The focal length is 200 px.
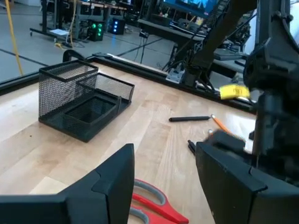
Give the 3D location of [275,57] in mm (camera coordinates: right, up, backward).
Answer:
(186, 80, -300)

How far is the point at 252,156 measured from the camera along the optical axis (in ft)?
0.748

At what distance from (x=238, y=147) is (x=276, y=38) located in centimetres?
21.0

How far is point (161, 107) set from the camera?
53.2cm

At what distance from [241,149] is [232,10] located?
1.343ft

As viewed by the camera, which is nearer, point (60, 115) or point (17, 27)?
point (60, 115)

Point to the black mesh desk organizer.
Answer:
[84,99]

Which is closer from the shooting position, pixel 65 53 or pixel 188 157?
pixel 188 157

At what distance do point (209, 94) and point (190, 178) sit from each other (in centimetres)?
40.1

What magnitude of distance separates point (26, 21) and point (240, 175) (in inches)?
215.00

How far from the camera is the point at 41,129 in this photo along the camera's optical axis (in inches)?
13.27

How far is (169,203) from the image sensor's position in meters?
0.278

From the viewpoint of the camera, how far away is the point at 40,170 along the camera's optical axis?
265mm

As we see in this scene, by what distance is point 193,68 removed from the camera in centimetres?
68.4

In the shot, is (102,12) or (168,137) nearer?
(168,137)

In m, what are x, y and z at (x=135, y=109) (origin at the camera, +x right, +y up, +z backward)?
(-0.034, 0.007, -0.489)

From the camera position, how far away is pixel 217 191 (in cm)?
8.2

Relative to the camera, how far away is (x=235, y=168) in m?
0.075
